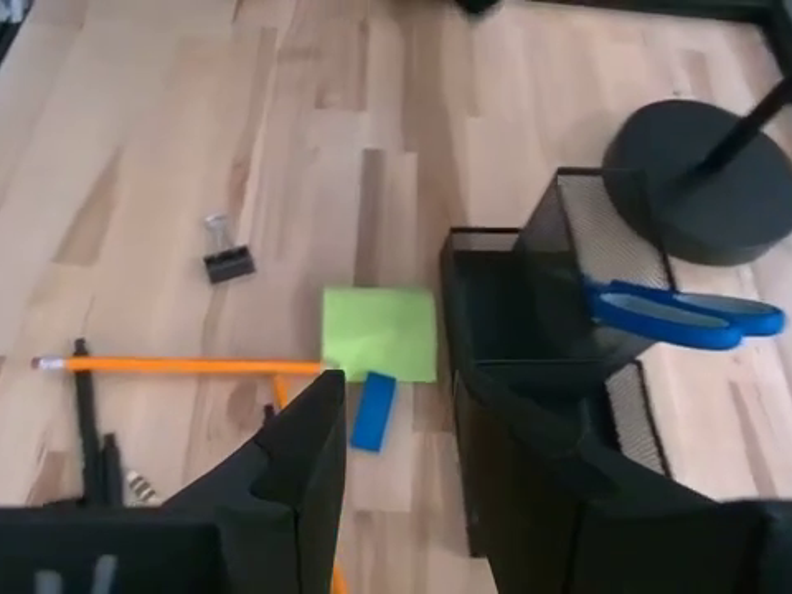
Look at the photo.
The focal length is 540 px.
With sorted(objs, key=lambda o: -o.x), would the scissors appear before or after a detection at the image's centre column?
before
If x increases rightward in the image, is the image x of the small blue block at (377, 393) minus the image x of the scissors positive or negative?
negative
